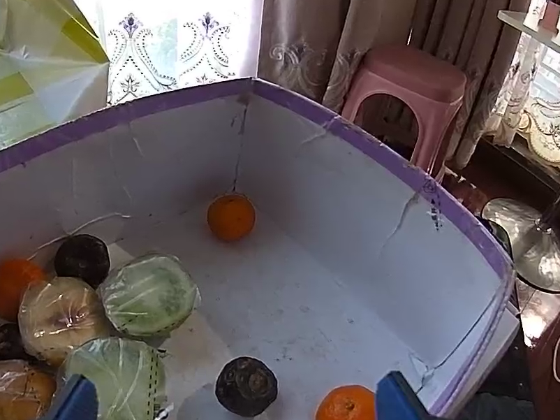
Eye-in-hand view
Operator: Can you estimate how wide the dark fruit at pixel (245, 384) actually is?
Robot: Probably around 3.6 centimetres.
Operator: Out of the pink stool at pixel (431, 84) and the dark fruit at pixel (245, 384), which one is the farther away?
Robot: Farther: the pink stool
Operator: Looking at this photo, what's the depth of the orange at pixel (345, 413)?
Robot: It's about 23.3 centimetres away.
Operator: I'd like to know the distance between the orange at pixel (345, 413) and the pink stool at pixel (431, 84).
Robot: roughly 100.4 centimetres
